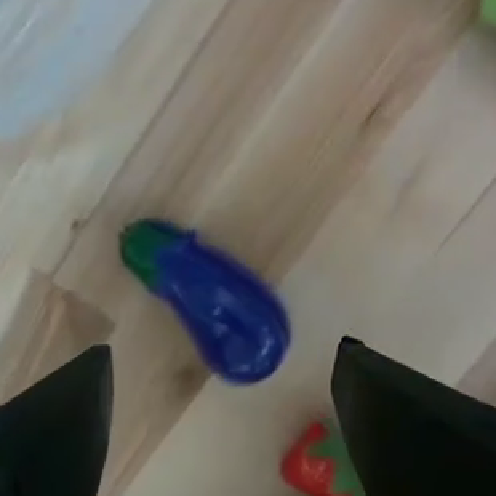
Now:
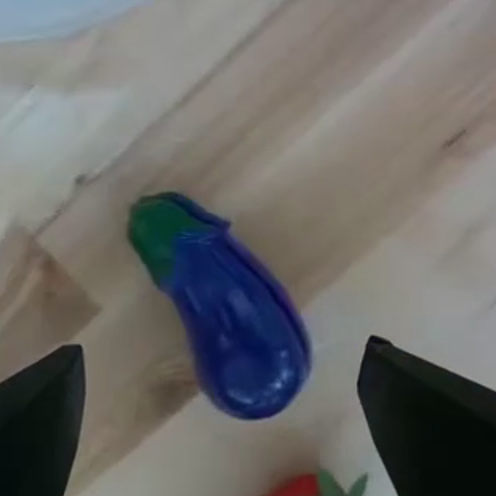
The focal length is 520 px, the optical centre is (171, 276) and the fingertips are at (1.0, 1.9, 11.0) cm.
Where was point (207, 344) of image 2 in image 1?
[204, 333]
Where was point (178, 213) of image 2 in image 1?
[155, 234]
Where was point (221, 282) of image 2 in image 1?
[202, 281]
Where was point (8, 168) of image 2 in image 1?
[19, 229]
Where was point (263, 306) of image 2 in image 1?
[240, 293]
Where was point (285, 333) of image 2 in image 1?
[263, 312]
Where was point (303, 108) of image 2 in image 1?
[240, 118]
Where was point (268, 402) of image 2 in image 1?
[261, 366]
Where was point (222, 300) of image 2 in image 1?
[207, 295]
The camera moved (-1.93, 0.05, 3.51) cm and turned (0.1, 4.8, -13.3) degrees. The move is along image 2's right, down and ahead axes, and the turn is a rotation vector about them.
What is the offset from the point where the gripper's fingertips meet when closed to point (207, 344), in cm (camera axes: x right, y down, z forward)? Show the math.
Match in image 1: (204, 333)
Lens distortion: small
Corrected for the turn = (204, 333) rotated by (-0.1, -4.8, 13.3) degrees = (147, 335)
Shift in x = 147 - 207 = -60 px
Pixels from centre = 147 - 171 = -24 px
Depth = (focal length · move right - pixels from centre · move ahead) / shift = (520 · (-1.93) - (-24) · 3.51) / (-60) = (-1003.6 - (-84.24)) / (-60) = -919.36 / (-60) = 15.3 cm
Right of the camera = (x - centre x) · depth / focal length = (207 - 171) · 15.3 / 520 = 1.1 cm
Down from the camera = (y - centre y) · depth / focal length = (344 - 276) · 15.3 / 520 = 2.0 cm
From the fingertips = (right, down, depth) - fingertips = (1.1, 2.0, 15.3) - (1.0, 1.9, 11.0) = (0.1, 0.1, 4.3) cm
Between the fingers? no
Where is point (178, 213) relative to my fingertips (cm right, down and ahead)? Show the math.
Match in image 1: (155, 234)
Lens distortion: small
Corrected for the turn = (155, 234) rotated by (-0.1, -4.8, 13.3) degrees = (122, 227)
Shift in x = 122 - 178 = -56 px
Pixels from centre = 122 - 171 = -49 px
Depth = (focal length · move right - pixels from centre · move ahead) / shift = (520 · (-1.93) - (-49) · 3.51) / (-56) = (-1003.6 - (-171.99)) / (-56) = -831.61 / (-56) = 14.9 cm
Right of the camera = (x - centre x) · depth / focal length = (178 - 171) · 14.9 / 520 = 0.2 cm
Down from the camera = (y - centre y) · depth / focal length = (213 - 276) · 14.9 / 520 = -1.8 cm
From the fingertips = (right, down, depth) - fingertips = (0.2, -1.8, 14.9) - (1.0, 1.9, 11.0) = (-0.8, -3.7, 3.9) cm
Between the fingers? no
